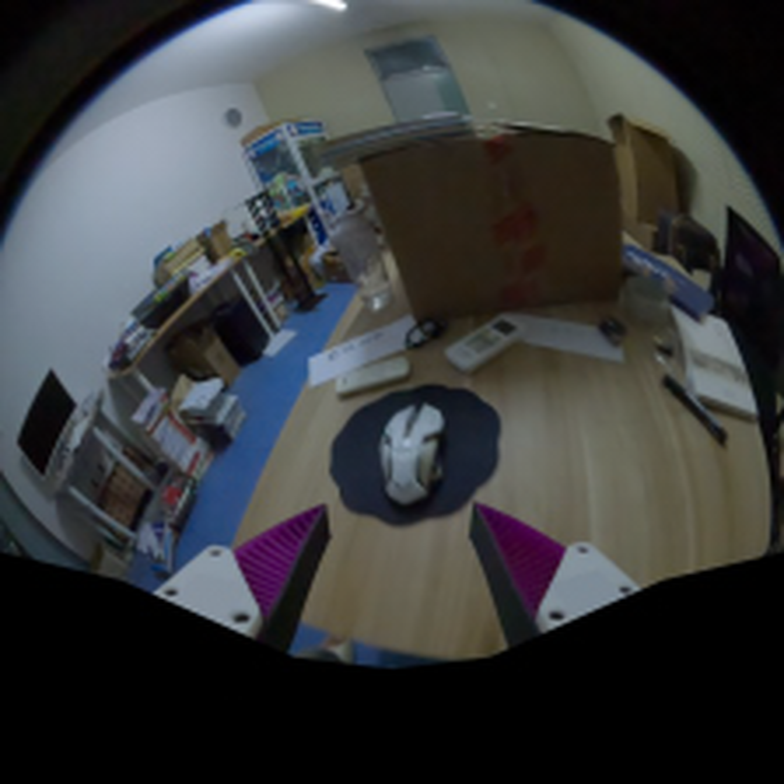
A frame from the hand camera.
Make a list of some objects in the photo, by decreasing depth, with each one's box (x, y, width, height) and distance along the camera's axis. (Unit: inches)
large cardboard box: [200, 220, 34, 42], 75.3 in
large cardboard box: [154, 238, 49, 49], 68.9 in
large cardboard box: [168, 322, 74, 63], 68.6 in
white paper sheet: [308, 315, 105, 70], 21.6 in
clear glass cup: [329, 210, 63, 102], 21.0 in
white remote control: [336, 357, 74, 39], 18.6 in
white remote control: [444, 315, 78, 56], 17.4 in
white paper sheet: [511, 315, 112, 49], 16.3 in
large cardboard box: [360, 126, 263, 192], 14.8 in
black mouse pad: [329, 385, 171, 140], 13.6 in
white computer mouse: [382, 402, 62, 102], 12.6 in

